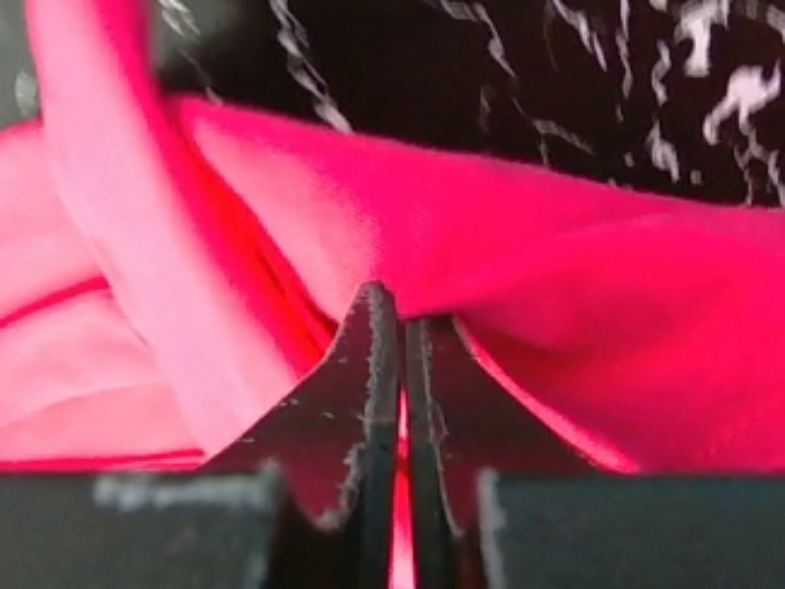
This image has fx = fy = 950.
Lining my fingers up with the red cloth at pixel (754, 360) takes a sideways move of 6.6 centimeters to the right.
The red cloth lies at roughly 17.8 centimeters from the camera.
